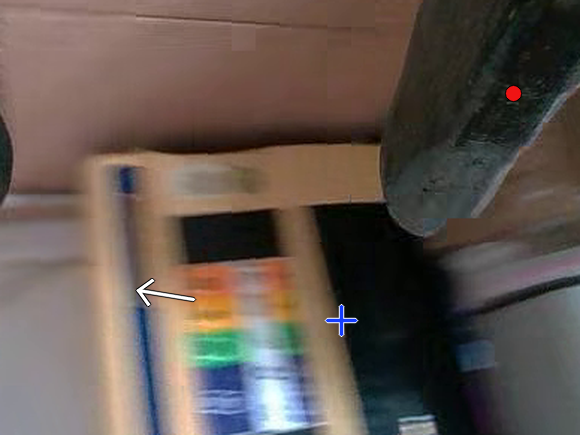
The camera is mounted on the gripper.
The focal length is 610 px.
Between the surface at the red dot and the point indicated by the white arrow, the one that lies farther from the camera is the point indicated by the white arrow.
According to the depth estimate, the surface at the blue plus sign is 37.5cm from the camera.
